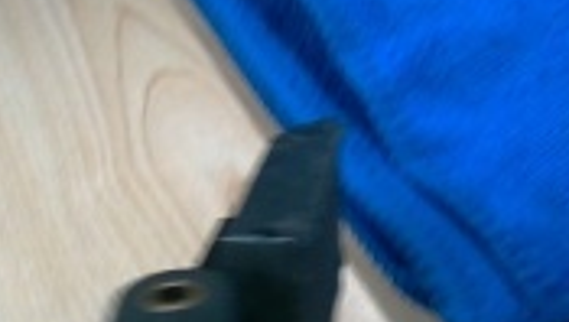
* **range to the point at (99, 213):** 0.17 meters
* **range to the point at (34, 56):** 0.20 meters
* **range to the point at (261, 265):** 0.07 meters
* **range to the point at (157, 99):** 0.18 meters
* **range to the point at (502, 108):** 0.13 meters
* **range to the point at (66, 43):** 0.20 meters
